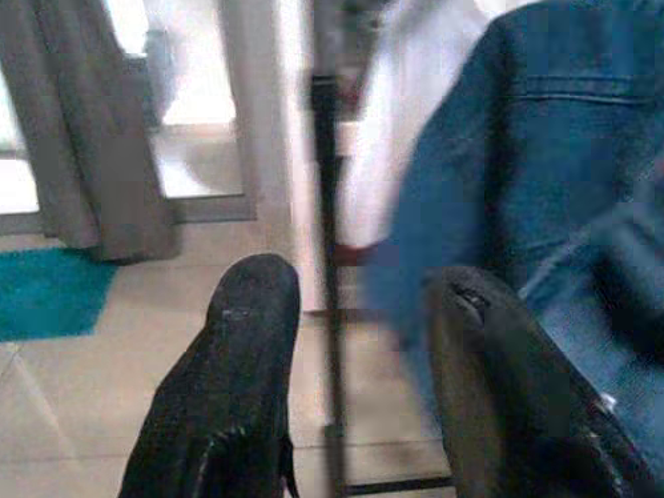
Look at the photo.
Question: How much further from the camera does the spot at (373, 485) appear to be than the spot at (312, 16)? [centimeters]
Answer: 38.9 cm

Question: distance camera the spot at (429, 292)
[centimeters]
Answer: 9.8 cm

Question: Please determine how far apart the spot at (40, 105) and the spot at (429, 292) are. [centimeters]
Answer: 114.5 cm

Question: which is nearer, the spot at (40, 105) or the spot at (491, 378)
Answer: The spot at (491, 378)

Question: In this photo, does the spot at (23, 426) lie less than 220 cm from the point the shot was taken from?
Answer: Yes

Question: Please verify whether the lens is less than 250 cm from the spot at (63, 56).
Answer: Yes

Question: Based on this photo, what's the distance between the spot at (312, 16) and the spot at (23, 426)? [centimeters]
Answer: 90.9 cm

